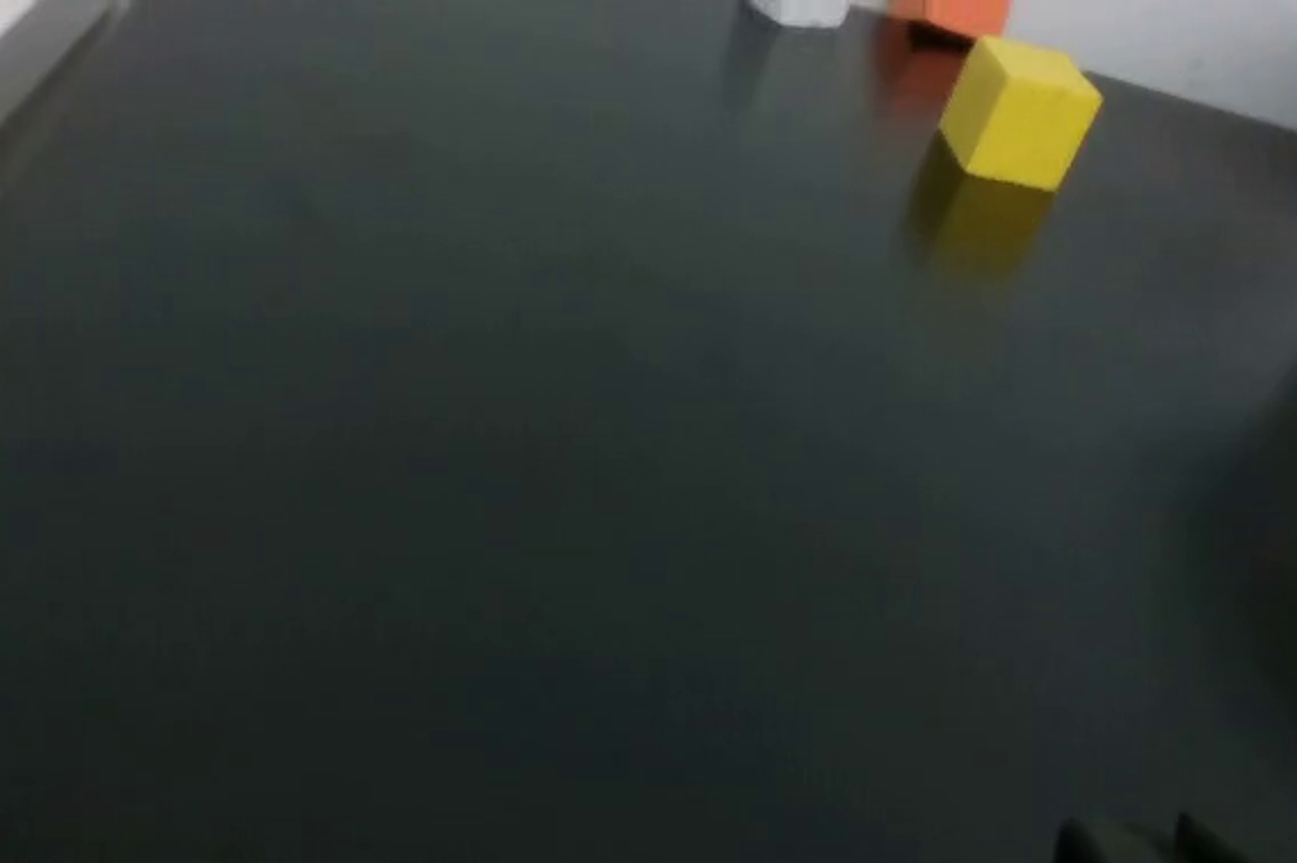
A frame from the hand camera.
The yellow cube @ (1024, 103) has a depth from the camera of 0.465 m.
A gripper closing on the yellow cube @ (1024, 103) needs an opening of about 0.049 m.
